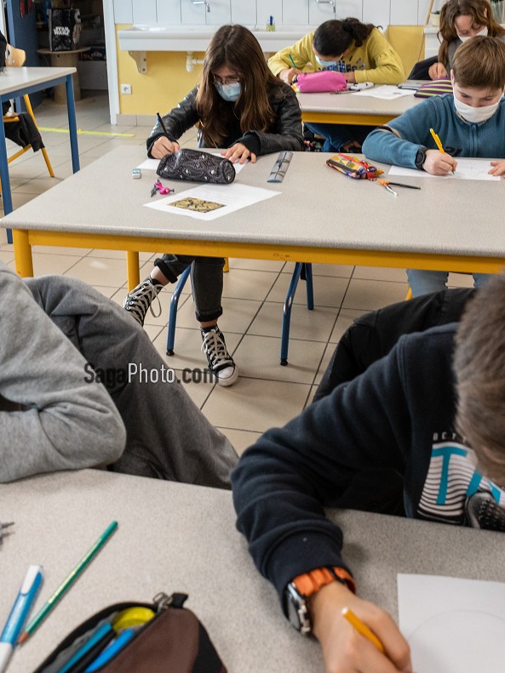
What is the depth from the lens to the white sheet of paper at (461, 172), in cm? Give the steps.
Edge pixels: (387, 169), (490, 169)
Physical span parallel to the image plane ≈ 29.4 cm
Apparent span = 490 - 387 = 103 px
Focal length ≈ 870 px
Depth = focal length * physical span / apparent span = 870 * 29.4 / 103 = 248.3 cm
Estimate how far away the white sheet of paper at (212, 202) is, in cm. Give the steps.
Edge pixels: (145, 206), (279, 193)
Physical span parallel to the image plane ≈ 35.3 cm
Apparent span = sqrt((279 - 145)^2 + (206 - 193)^2) = 135 px
Depth = focal length * physical span / apparent span = 870 * 35.3 / 135 = 227.5 cm
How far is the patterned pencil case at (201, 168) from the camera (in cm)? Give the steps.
Edge pixels: (159, 162), (236, 171)
Physical span parallel to the image plane ≈ 21.9 cm
Apparent span = sqrt((236 - 159)^2 + (171 - 162)^2) = 78 px
Depth = focal length * physical span / apparent span = 870 * 21.9 / 78 = 244.3 cm
